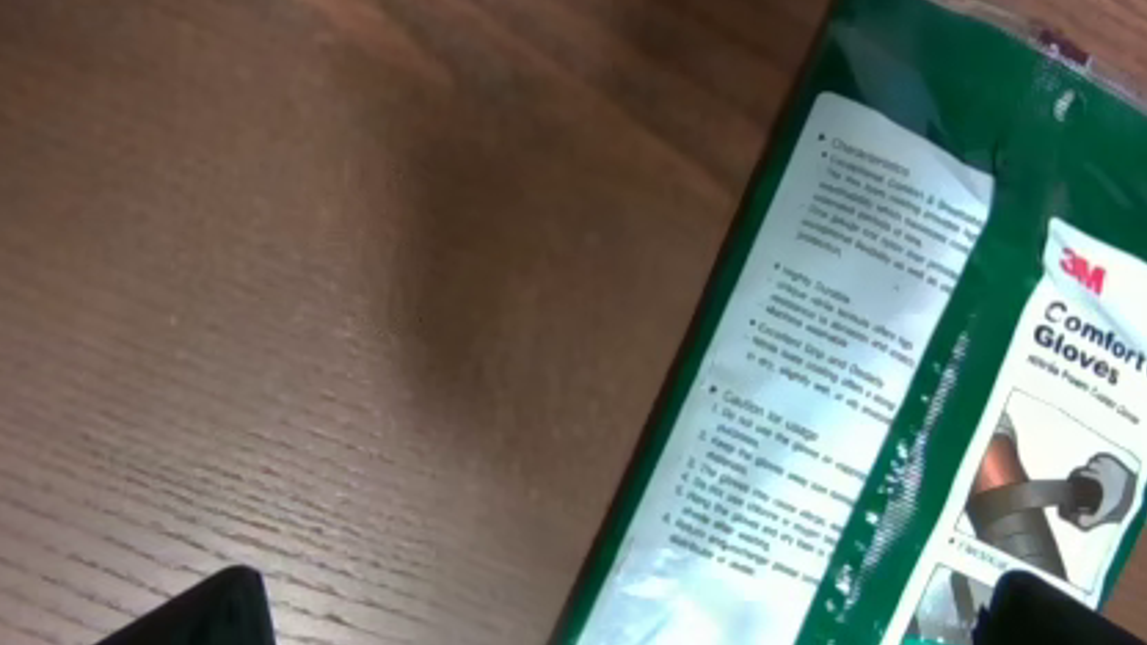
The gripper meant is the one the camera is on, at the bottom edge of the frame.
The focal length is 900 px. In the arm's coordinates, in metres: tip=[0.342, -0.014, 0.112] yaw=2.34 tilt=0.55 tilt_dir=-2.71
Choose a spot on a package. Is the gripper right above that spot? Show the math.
Package: pixel (938, 373)
Where the gripper would land: (509, 474)
Error right in the image ≈ 0.105 m
Error up in the image ≈ 0.025 m
Image right, in the arm's axes = (cos(yaw), sin(yaw)) = (cos(2.34), sin(2.34)) = (-0.696, 0.718)
Image up, in the arm's axes = (-sin(yaw), cos(yaw)) = (-0.718, -0.696)
Move = error right × image right + error up × image up = 0.105 × (-0.696, 0.718) + 0.025 × (-0.718, -0.696) = (-0.091, 0.058) m
Target = tip + move = (0.342, -0.014) + (-0.091, 0.058) = (0.251, 0.044) m
Length of the move = √((-0.091)² + 0.058²) = 0.108 m
Lined up (within 0.02 m)? 0.108 ≥ 0.02, so no
